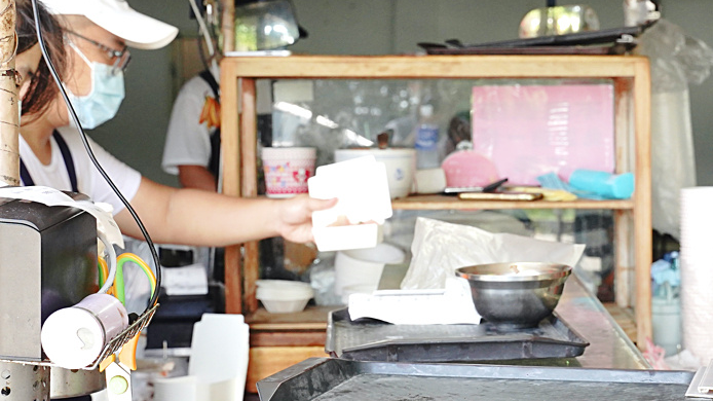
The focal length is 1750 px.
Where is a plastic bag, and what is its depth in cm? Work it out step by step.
Location: (674, 116)
Opposite edges: (669, 232), (676, 26)
Apparent size = sqrt((676 - 669)**2 + (232 - 26)**2) = 206 px
Actual size ~ 39.0 cm
Depth = focal length * actual size / apparent size = 1750 * 39.0 / 206 = 331.3 cm
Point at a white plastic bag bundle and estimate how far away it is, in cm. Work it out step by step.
Location: (473, 249)
Opposite edges: (411, 256), (584, 246)
Apparent size = sqrt((584 - 411)**2 + (256 - 246)**2) = 173 px
Actual size ~ 27.4 cm
Depth = focal length * actual size / apparent size = 1750 * 27.4 / 173 = 277.2 cm
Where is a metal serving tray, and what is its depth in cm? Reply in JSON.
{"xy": [486, 399], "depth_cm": 164.0}
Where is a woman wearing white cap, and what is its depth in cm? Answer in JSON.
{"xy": [102, 100], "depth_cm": 233.5}
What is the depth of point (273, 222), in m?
2.631
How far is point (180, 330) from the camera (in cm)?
292.9
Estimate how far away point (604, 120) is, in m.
3.097
